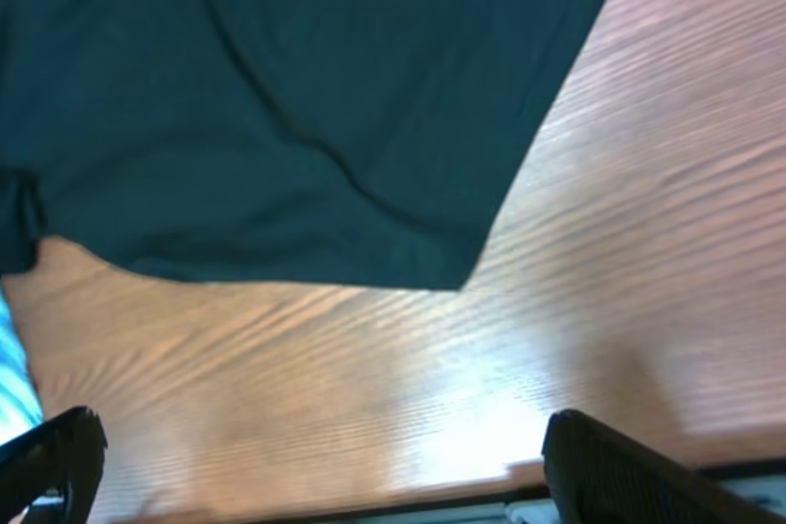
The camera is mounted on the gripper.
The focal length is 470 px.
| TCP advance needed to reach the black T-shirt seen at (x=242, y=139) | 35 cm |
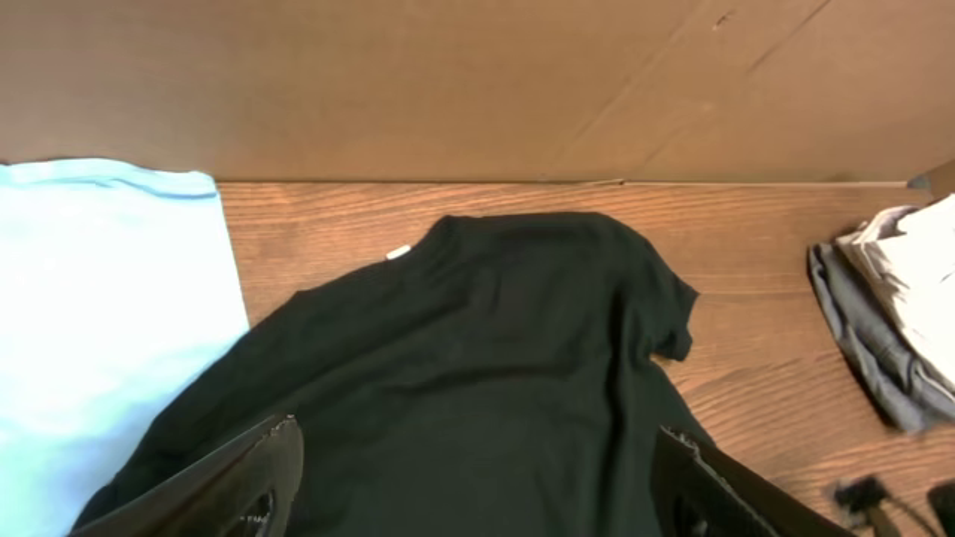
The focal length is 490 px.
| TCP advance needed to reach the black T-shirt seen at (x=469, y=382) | 31 cm |
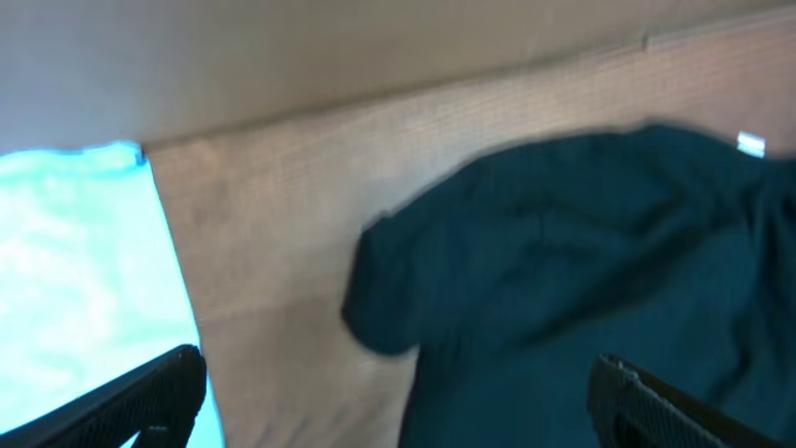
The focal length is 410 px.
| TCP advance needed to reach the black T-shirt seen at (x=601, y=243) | 23 cm |
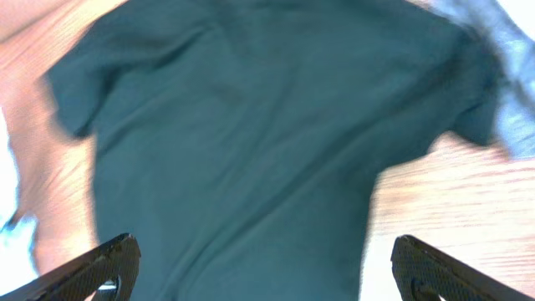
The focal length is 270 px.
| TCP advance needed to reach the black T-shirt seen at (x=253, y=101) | 26 cm |
